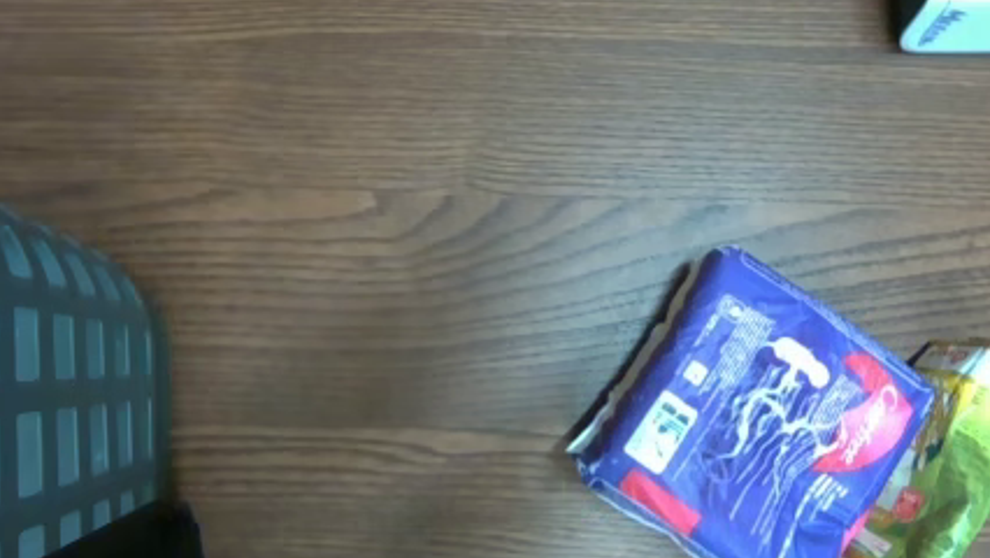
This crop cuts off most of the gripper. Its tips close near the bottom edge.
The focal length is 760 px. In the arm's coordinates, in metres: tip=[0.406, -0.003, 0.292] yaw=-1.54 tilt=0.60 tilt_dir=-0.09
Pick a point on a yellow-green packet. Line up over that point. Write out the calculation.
Yellow-green packet: at (902, 554)
Spot straight below the gripper: (536, 417)
Offset right in the picture ≈ 0.170 m
Offset up in the picture ≈ -0.060 m
Picture right, in the arm's axes = (cos(yaw), sin(yaw)) = (cos(-1.54), sin(-1.54)) = (0.031, -1.000)
Picture up, in the arm's axes = (-sin(yaw), cos(yaw)) = (1.000, 0.031)
Move = offset right × picture right + offset up × picture up = 0.170 × (0.031, -1.000) + (-0.060) × (1.000, 0.031) = (-0.055, -0.172) m
New position = tip + move = (0.406, -0.003) + (-0.055, -0.172) = (0.351, -0.175) m
Length of the move = √((-0.055)² + (-0.172)²) = 0.181 m
Already lined up (within 0.02 m)? 0.181 ≥ 0.02, so no
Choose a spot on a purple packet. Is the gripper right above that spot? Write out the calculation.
Purple packet: at (737, 447)
Spot straight below the gripper: (536, 417)
Offset right in the picture ≈ 0.090 m
Offset up in the picture ≈ -0.011 m
Picture right, in the arm's axes = (cos(yaw), sin(yaw)) = (cos(-1.54), sin(-1.54)) = (0.031, -1.000)
Picture up, in the arm's axes = (-sin(yaw), cos(yaw)) = (1.000, 0.031)
Move = offset right × picture right + offset up × picture up = 0.090 × (0.031, -1.000) + (-0.011) × (1.000, 0.031) = (-0.008, -0.090) m
New position = tip + move = (0.406, -0.003) + (-0.008, -0.090) = (0.398, -0.093) m
Length of the move = √((-0.008)² + (-0.090)²) = 0.090 m
Lined up (within 0.02 m)? 0.090 ≥ 0.02, so no
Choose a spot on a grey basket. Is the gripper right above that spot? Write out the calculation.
Grey basket: at (1, 340)
Spot straight below the gripper: (536, 417)
Offset right in the picture ≈ -0.170 m
Offset up in the picture ≈ 0.030 m
Picture right, in the arm's axes = (cos(yaw), sin(yaw)) = (cos(-1.54), sin(-1.54)) = (0.031, -1.000)
Picture up, in the arm's axes = (-sin(yaw), cos(yaw)) = (1.000, 0.031)
Move = offset right × picture right + offset up × picture up = -0.170 × (0.031, -1.000) + 0.030 × (1.000, 0.031) = (0.025, 0.171) m
New position = tip + move = (0.406, -0.003) + (0.025, 0.171) = (0.431, 0.168) m
Length of the move = √(0.025² + 0.171²) = 0.173 m
Lined up (within 0.02 m)? 0.173 ≥ 0.02, so no
